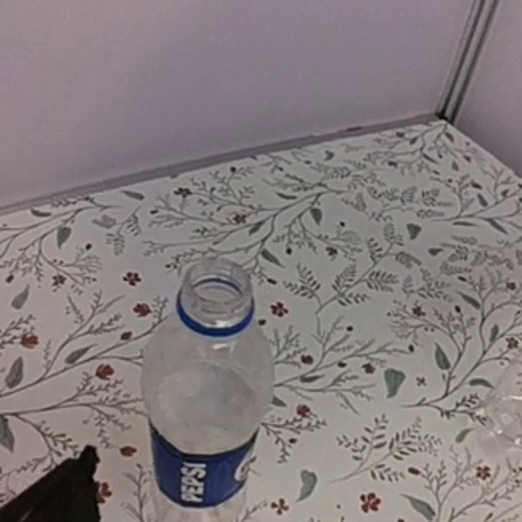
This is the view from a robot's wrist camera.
The bottle at (207, 363), relative to the gripper: left side or right side? Return JSON. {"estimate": "left"}
Along the approach axis only, how far from the fingertips to the bottle at (207, 363) (inches)? Return JSON. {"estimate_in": 3.9}
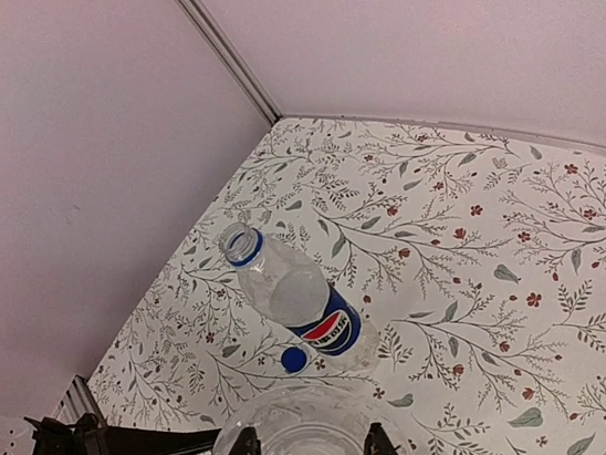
The blue cap at (295, 359), relative to the gripper: left side or right side? Return JSON. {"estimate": "left"}
Along the approach axis only, how far from the fingertips to the shorter bottle (inches)? Return JSON. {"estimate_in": 6.9}
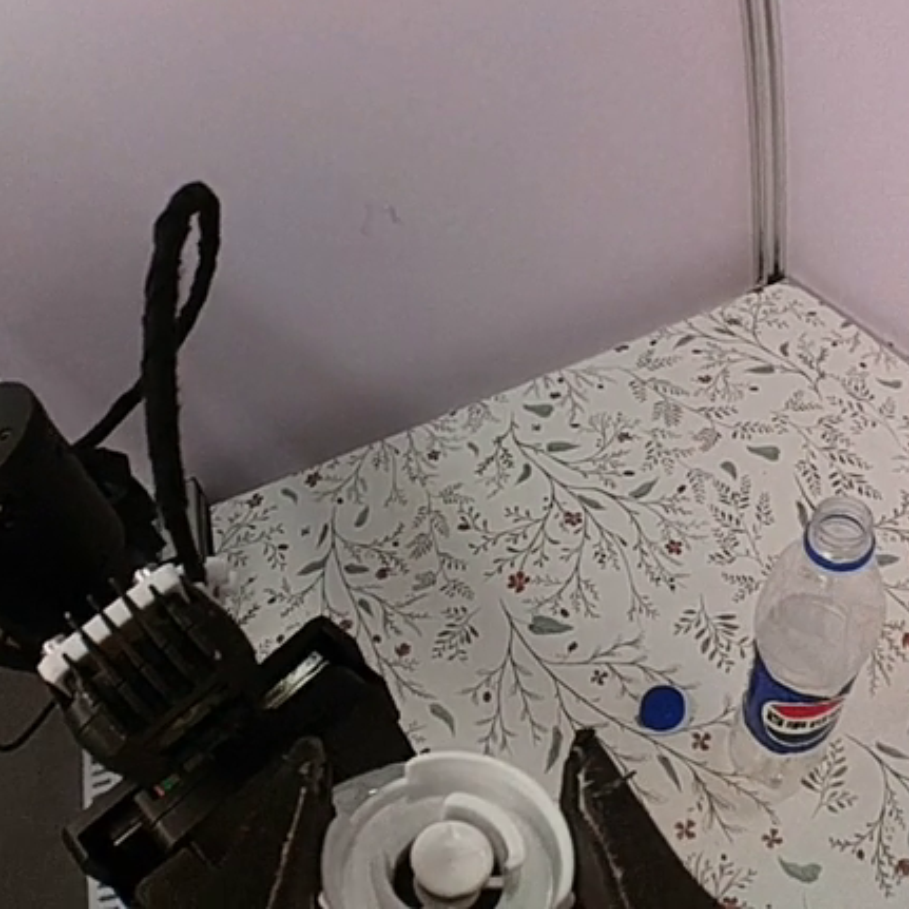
The blue cap, relative to the gripper: left side or right side? Return JSON. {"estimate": "right"}
Along the approach axis only, how far from the fingertips to the blue cap (inches)? Return JSON. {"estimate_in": 9.4}
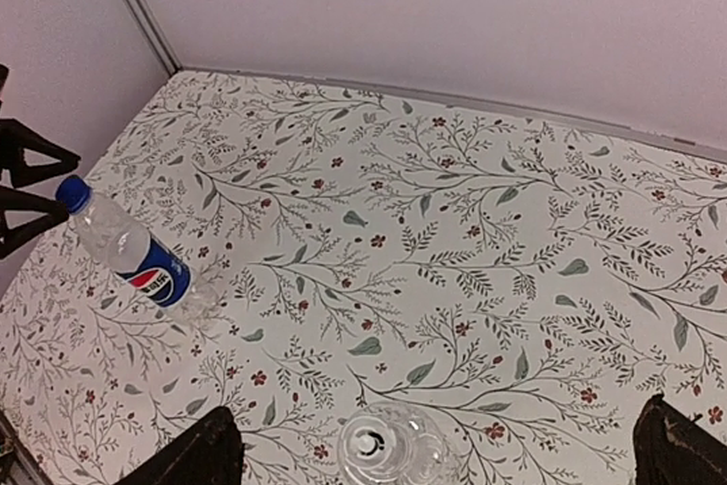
The bottle at (118, 240), relative to the gripper: left side or right side? Return JSON. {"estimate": "left"}
Along the approach axis only, how far from the fingertips to the bottle at (118, 240) (inches)? Return JSON. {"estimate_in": 9.4}
